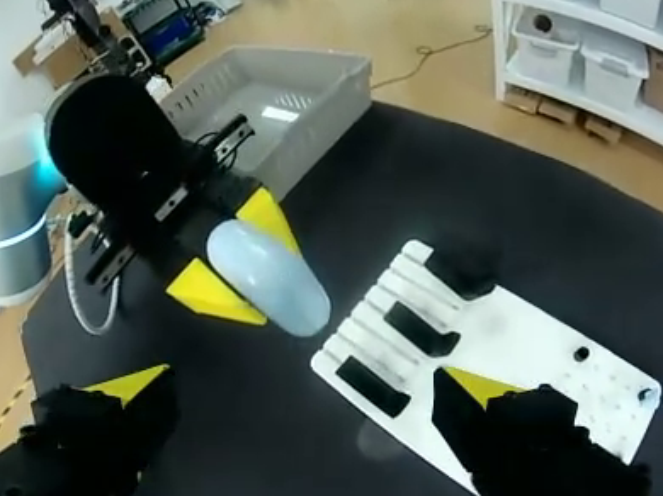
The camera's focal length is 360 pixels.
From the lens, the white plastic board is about 26.4 centimeters away.
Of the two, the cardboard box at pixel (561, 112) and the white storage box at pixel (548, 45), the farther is the cardboard box.
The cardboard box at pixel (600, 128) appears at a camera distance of 112.8 centimeters.
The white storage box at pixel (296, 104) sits 55.5 centimeters from the camera.
